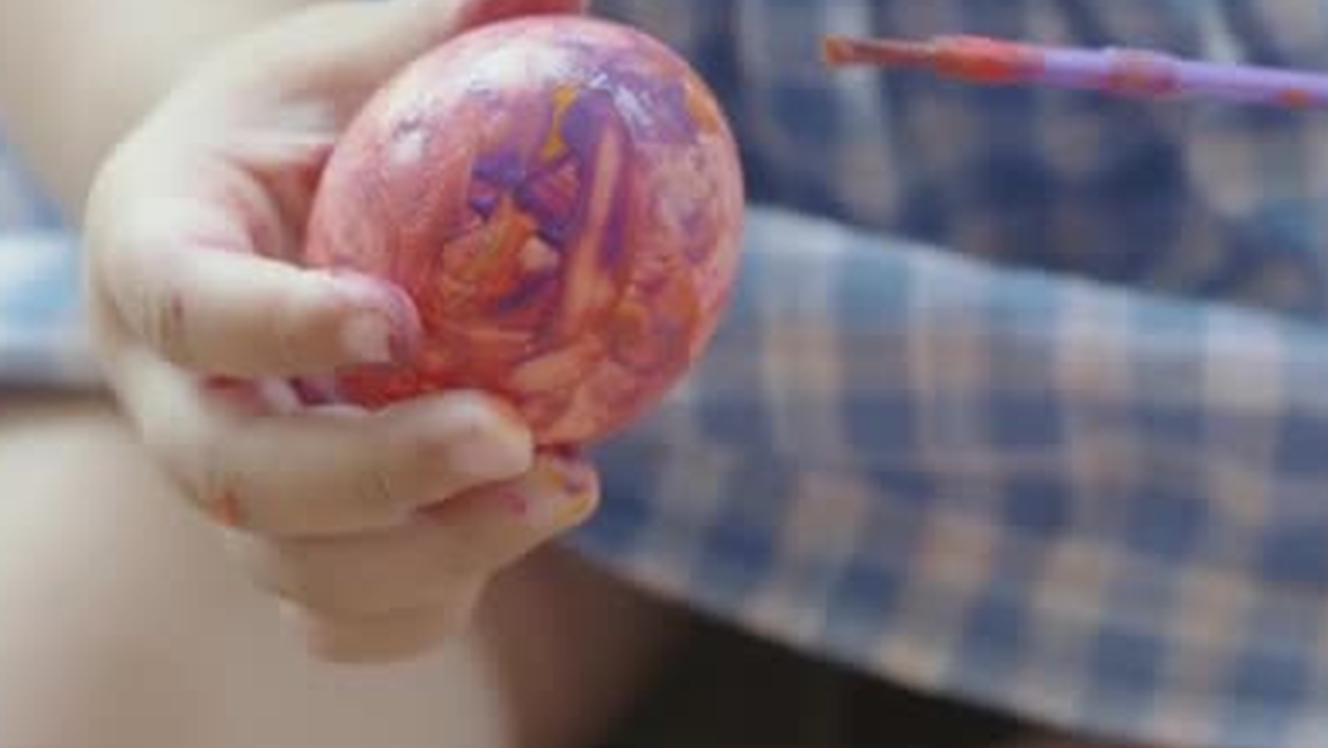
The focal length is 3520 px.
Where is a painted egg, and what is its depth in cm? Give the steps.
Pixel: (541, 220)
Edges: (360, 114), (718, 322)
Size in the image = sqrt((718 - 360)^2 + (322 - 114)^2) = 414 px
Real size ≈ 4.4 cm
Depth = focal length * real size / size in the image = 3520 * 4.4 / 414 = 37.4 cm
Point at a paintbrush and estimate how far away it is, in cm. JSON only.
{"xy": [1141, 76], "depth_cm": 39.3}
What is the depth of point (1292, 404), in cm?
46.3
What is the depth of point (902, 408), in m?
0.466
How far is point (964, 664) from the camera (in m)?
0.476
